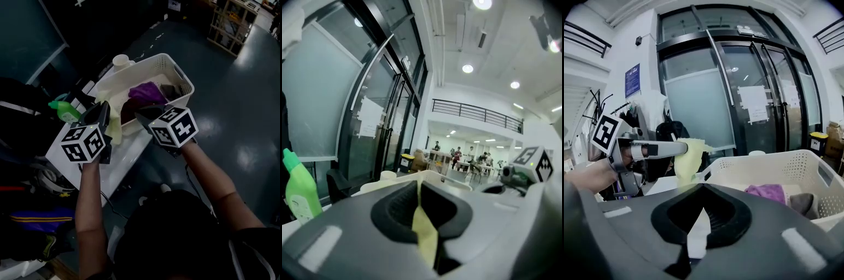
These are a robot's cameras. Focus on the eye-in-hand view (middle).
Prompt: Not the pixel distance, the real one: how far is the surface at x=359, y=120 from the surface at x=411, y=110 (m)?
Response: 2.132 m

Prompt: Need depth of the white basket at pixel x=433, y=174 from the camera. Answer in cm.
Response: 44.0 cm

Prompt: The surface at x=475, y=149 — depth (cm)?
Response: 474.5 cm

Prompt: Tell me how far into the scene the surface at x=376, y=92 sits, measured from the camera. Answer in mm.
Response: 1114 mm

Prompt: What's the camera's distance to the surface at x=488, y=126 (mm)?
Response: 3887 mm

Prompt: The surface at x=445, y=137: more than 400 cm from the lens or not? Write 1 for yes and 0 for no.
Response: 1

